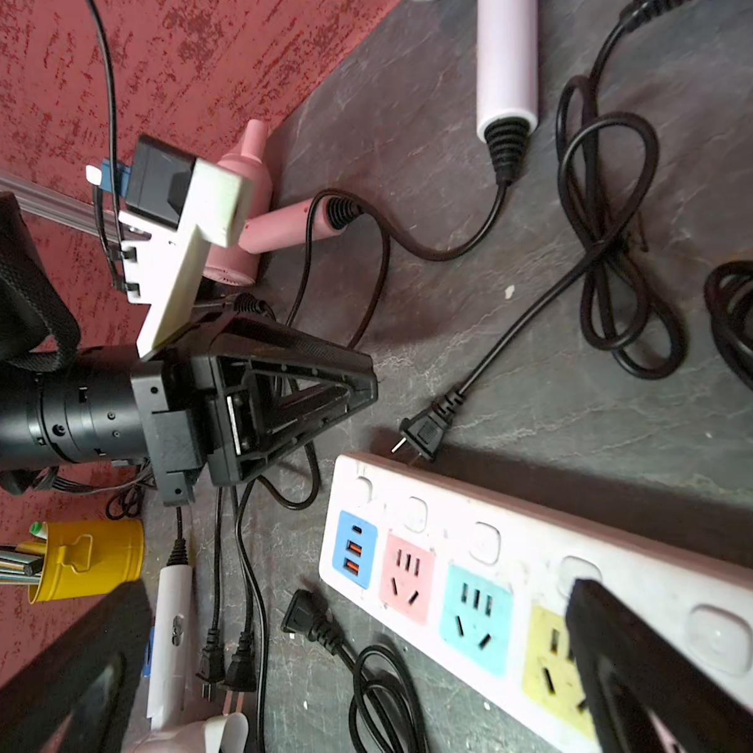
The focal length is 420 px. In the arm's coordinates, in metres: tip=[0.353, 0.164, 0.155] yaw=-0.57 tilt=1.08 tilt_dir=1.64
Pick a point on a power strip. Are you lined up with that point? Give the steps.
Power strip: at (463, 563)
Where the gripper would land if lowered vertically: (602, 568)
Gap right in the picture ~ -0.050 m
Gap up in the picture ~ 0.000 m
Picture right, in the arm's axes = (cos(yaw), sin(yaw)) = (cos(-0.57), sin(-0.57)) = (0.842, -0.540)
Picture up, in the arm's axes = (-sin(yaw), cos(yaw)) = (0.540, 0.842)
Move = gap right * picture right + gap up * picture up = -0.050 * (0.842, -0.540) + 0.000 * (0.540, 0.842) = (-0.042, 0.027) m
Target = tip + move = (0.353, 0.164) + (-0.042, 0.027) = (0.311, 0.191) m
Length of the move = sqrt((-0.042)**2 + 0.027**2) = 0.050 m
Lined up (within 0.02 m)? 0.050 >= 0.02, so no
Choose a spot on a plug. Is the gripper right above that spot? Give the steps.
Plug: at (212, 672)
Where the gripper would land if lowered vertically: (602, 568)
Gap right in the picture ~ -0.337 m
Gap up in the picture ~ -0.106 m
Picture right, in the arm's axes = (cos(yaw), sin(yaw)) = (cos(-0.57), sin(-0.57)) = (0.842, -0.540)
Picture up, in the arm's axes = (-sin(yaw), cos(yaw)) = (0.540, 0.842)
Move = gap right * picture right + gap up * picture up = -0.337 * (0.842, -0.540) + (-0.106) * (0.540, 0.842) = (-0.341, 0.093) m
Target = tip + move = (0.353, 0.164) + (-0.341, 0.093) = (0.012, 0.257) m
Length of the move = sqrt((-0.341)**2 + 0.093**2) = 0.353 m
Lined up (within 0.02 m)? 0.353 >= 0.02, so no
